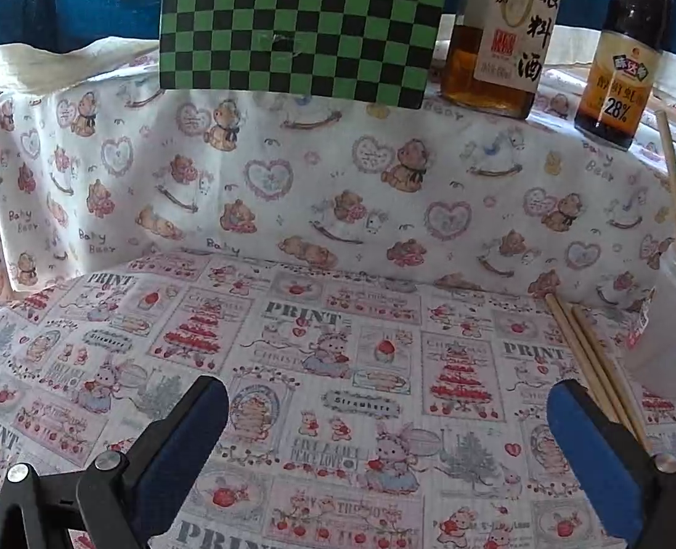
- How far off is the spot at pixel (499, 54) from the spot at pixel (419, 300)? Use cm. Round it.
- 20cm
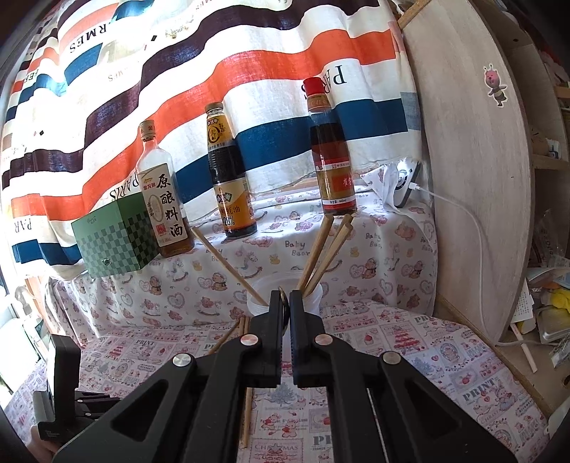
- How far off is the spot at pixel (440, 343) from the spot at pixel (327, 279)? Use cm. Round it.
- 22cm
